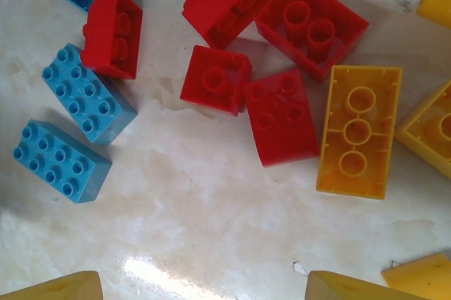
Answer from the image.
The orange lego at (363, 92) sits 6.0 inches from the camera.
